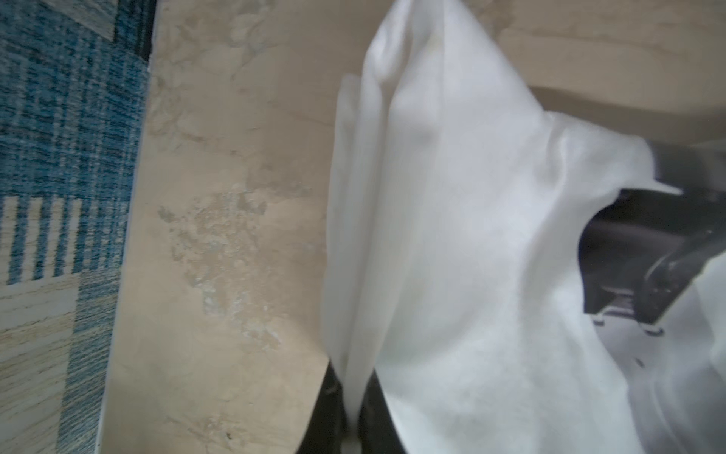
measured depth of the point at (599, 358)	0.099 m
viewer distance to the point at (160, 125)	0.210 m
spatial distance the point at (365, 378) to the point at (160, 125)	0.239 m
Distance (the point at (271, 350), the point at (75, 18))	0.303 m
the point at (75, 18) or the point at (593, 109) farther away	The point at (75, 18)
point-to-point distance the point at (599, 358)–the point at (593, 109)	0.116 m
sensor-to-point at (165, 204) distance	0.210 m
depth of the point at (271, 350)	0.187 m
